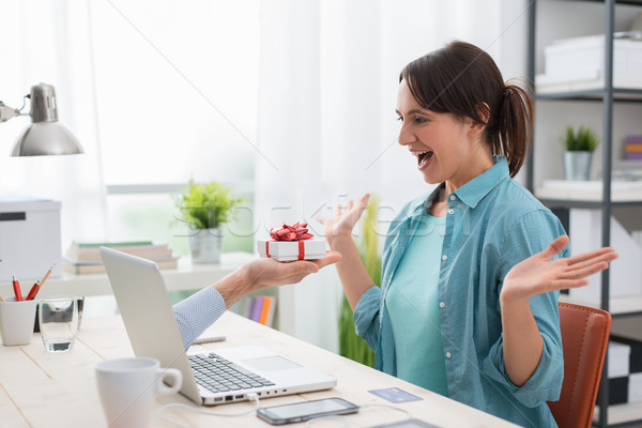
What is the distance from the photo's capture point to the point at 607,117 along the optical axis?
2641mm

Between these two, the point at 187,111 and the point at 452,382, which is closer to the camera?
the point at 452,382

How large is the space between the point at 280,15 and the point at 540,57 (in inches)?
47.7

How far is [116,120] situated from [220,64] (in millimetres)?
439

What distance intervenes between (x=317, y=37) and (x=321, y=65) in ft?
0.40

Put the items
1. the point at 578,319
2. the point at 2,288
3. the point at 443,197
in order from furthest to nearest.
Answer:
the point at 2,288
the point at 443,197
the point at 578,319

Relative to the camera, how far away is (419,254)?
1654 millimetres

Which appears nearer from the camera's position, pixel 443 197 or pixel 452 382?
pixel 452 382

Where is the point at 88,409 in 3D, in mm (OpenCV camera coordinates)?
(-363, 304, 1097)

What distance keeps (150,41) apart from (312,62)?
0.61 m

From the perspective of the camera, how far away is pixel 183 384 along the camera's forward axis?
1.12m

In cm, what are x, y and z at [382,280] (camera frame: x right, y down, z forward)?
(15, 17, 175)

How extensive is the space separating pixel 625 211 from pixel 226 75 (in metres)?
1.84

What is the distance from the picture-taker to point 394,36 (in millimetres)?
2859

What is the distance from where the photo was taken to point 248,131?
2703 mm

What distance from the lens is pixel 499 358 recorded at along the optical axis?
4.52ft

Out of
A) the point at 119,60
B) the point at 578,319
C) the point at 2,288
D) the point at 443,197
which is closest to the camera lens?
the point at 578,319

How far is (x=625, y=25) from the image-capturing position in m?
3.07

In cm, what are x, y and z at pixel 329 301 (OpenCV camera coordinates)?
(3, 35, 282)

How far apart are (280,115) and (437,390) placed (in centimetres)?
140

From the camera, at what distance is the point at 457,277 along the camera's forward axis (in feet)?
4.86

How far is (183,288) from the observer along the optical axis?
2.33 metres

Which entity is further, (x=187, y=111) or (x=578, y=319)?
(x=187, y=111)
